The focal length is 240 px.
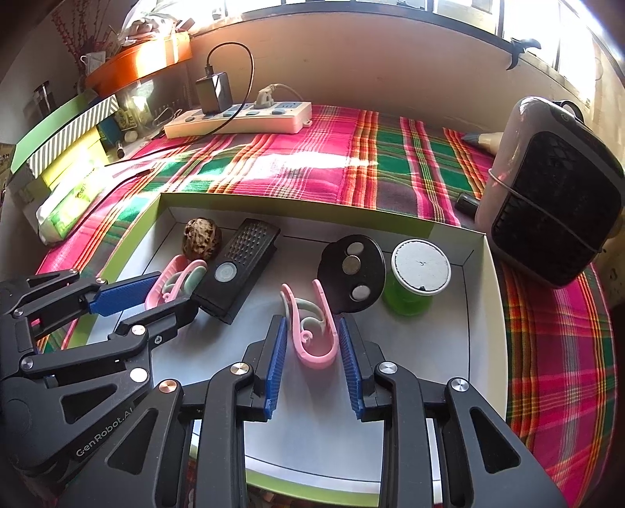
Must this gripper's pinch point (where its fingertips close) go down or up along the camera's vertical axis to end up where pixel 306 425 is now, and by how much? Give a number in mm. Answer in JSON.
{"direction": "down", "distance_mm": 45}

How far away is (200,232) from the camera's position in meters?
0.14

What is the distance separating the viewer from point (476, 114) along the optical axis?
1.020 ft

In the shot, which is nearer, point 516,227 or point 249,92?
point 516,227

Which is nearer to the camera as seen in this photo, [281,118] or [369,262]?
[369,262]

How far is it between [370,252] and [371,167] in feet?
0.47

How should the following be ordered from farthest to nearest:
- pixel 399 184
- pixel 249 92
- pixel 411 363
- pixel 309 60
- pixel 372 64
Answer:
pixel 249 92
pixel 309 60
pixel 372 64
pixel 399 184
pixel 411 363

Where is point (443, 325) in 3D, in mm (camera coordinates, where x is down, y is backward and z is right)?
(38, -127, 81)

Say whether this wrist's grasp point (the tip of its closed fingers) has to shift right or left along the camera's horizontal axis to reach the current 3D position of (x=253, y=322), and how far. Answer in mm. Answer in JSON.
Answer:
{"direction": "left", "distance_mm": 34}

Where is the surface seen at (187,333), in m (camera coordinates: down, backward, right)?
(0.044, -0.131, -0.076)

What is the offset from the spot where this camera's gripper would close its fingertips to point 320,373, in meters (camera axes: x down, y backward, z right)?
(0.022, 0.012, 0.004)

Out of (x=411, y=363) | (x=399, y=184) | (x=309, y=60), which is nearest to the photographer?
(x=411, y=363)

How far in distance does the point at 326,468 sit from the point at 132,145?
0.59 metres

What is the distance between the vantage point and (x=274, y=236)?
5.72 inches

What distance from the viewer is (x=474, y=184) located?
0.722ft

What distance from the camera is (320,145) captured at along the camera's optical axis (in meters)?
0.26

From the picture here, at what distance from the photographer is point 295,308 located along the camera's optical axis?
120 millimetres

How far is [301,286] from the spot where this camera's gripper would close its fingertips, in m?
0.03

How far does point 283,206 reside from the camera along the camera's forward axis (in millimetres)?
149

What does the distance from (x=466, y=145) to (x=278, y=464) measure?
430mm

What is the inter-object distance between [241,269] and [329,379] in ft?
0.25

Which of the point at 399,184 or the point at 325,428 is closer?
the point at 325,428

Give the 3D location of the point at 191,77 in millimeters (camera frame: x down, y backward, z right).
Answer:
(-443, -395, -286)

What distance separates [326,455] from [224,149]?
1.065 feet

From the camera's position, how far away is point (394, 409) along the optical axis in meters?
0.06

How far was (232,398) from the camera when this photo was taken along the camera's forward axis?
0.206ft

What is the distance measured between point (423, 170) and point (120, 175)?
0.43 metres
